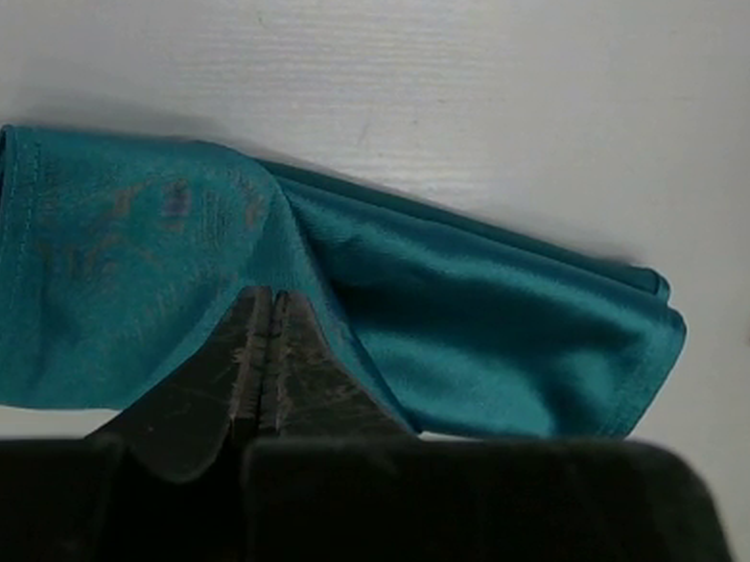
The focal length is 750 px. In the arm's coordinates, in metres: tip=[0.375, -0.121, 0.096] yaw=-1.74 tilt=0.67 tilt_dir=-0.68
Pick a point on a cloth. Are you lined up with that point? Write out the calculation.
Cloth: at (114, 242)
Spot straight below the gripper: (206, 219)
Gap right in the picture ≈ -0.024 m
Gap up in the picture ≈ -0.003 m
Picture right, in the arm's axes = (cos(yaw), sin(yaw)) = (cos(-1.74), sin(-1.74)) = (-0.168, -0.986)
Picture up, in the arm's axes = (-sin(yaw), cos(yaw)) = (0.986, -0.168)
Move = gap right × picture right + gap up × picture up = -0.024 × (-0.168, -0.986) + (-0.003) × (0.986, -0.168) = (0.001, 0.024) m
New position = tip + move = (0.375, -0.121) + (0.001, 0.024) = (0.376, -0.097) m
Length of the move = √(0.001² + 0.024²) = 0.024 m
Lined up (within 0.02 m)? 0.024 ≥ 0.02, so no
